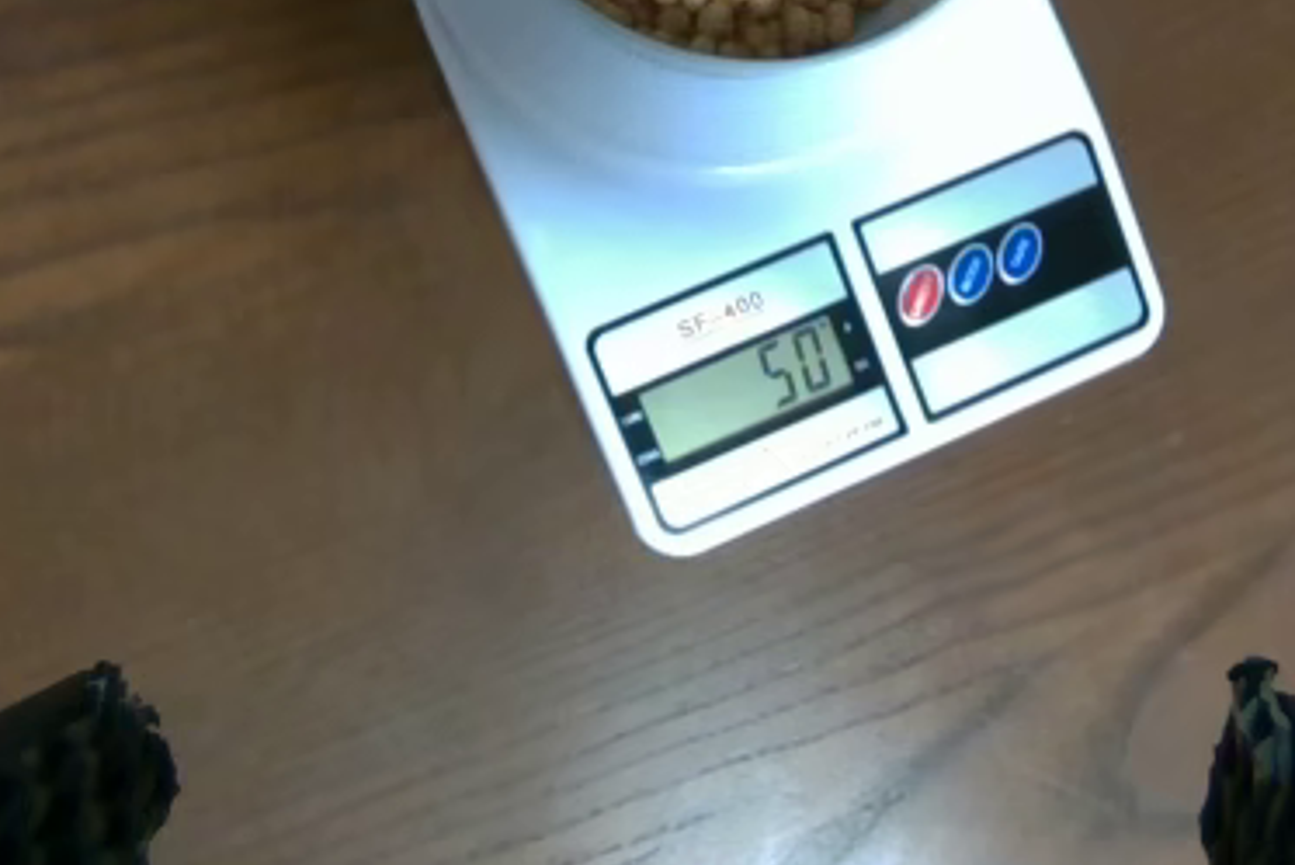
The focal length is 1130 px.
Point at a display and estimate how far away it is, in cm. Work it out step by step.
Position in the image: (782, 369)
Edge pixels: (654, 428), (837, 351)
Apparent size = sqrt((837 - 654)^2 + (428 - 351)^2) = 199 px
Real size: about 5.0 cm
Distance = focal length * real size / apparent size = 1130 * 5.0 / 199 = 28.4 cm
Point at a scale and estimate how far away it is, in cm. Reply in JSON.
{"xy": [831, 237], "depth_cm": 28.5}
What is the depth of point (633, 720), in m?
0.293
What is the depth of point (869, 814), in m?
0.298
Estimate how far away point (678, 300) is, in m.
0.280
